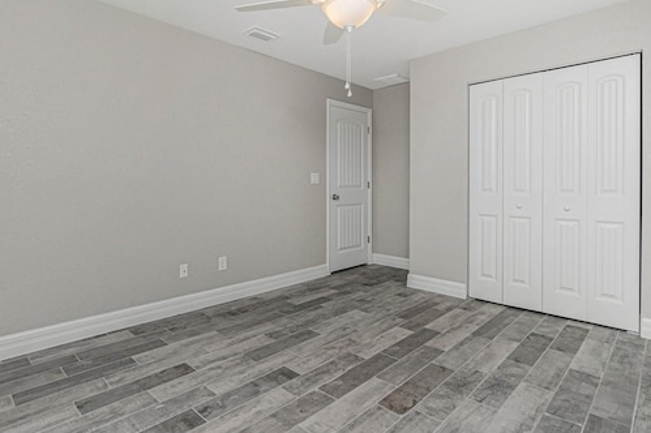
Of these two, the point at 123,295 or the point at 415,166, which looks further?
the point at 415,166

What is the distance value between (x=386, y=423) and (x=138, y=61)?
3187mm

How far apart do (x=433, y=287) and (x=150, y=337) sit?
9.48 ft

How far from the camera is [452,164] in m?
4.12

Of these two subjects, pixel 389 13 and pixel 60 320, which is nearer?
pixel 389 13

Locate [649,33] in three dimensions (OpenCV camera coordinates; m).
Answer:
(2.46, -1.41, 2.98)

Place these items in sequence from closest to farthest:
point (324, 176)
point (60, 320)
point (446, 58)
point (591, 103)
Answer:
point (60, 320) < point (591, 103) < point (446, 58) < point (324, 176)

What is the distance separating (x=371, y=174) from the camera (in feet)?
18.6

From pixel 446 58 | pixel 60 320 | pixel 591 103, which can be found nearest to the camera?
pixel 60 320

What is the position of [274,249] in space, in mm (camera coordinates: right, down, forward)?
(-593, 371, 4327)

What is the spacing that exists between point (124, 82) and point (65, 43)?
0.47 metres

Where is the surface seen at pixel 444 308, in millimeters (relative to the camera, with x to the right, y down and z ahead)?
(1115, 862, 3737)

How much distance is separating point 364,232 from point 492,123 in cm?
239

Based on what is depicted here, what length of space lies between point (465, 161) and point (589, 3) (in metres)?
1.60

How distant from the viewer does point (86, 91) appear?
9.05 feet

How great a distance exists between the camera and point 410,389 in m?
2.28

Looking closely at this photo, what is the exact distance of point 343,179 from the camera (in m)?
5.20

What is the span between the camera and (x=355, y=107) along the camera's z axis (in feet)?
17.4

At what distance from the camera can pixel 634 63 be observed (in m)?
3.06

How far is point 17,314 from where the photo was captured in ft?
8.31

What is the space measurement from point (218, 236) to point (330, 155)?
195cm

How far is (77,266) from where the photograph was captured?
2803 millimetres

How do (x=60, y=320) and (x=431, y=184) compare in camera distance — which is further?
(x=431, y=184)
